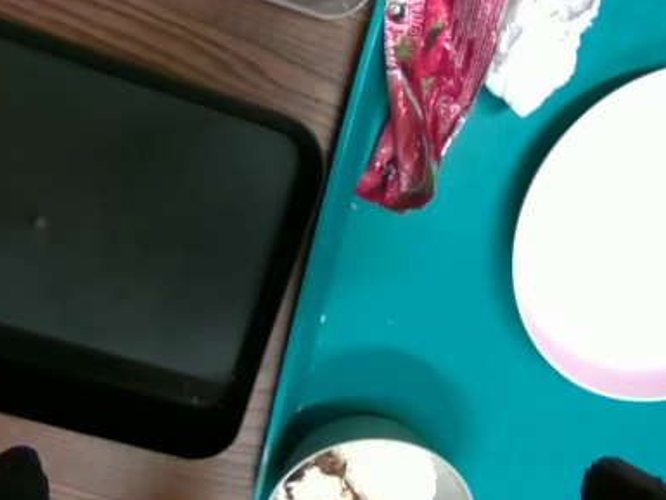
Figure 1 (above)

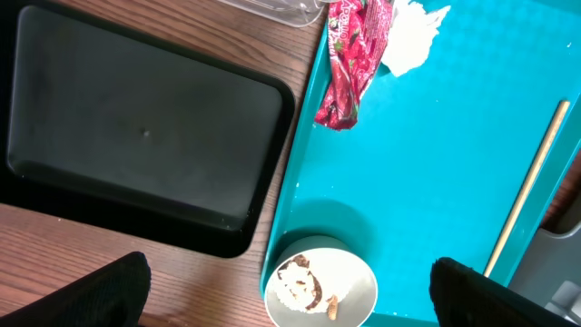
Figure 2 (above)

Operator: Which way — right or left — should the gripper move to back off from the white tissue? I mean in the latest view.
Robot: left
